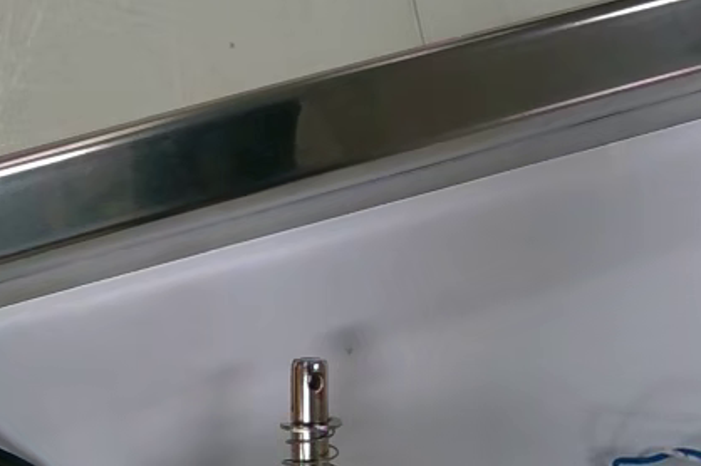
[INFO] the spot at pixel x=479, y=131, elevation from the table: 28mm
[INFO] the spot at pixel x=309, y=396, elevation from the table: 18mm
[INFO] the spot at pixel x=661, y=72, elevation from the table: 29mm
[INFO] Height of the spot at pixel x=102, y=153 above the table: 29mm
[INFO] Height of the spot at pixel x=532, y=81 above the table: 29mm
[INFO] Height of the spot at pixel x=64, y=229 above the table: 28mm
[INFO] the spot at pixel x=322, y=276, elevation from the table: 0mm
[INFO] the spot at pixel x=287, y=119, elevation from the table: 29mm
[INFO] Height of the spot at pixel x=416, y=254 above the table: 0mm
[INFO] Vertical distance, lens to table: 114mm
